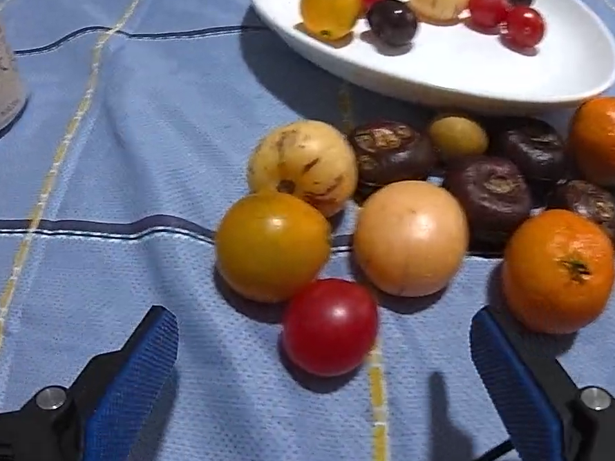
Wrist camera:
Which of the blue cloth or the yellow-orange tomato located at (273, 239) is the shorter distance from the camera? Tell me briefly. The yellow-orange tomato is nearer.
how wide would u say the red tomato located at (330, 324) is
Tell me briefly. My estimate is 2.9 cm.
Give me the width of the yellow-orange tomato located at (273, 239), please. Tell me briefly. roughly 3.6 cm
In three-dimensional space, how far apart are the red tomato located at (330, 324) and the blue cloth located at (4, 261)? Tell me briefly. Roughly 15.1 cm in a straight line.
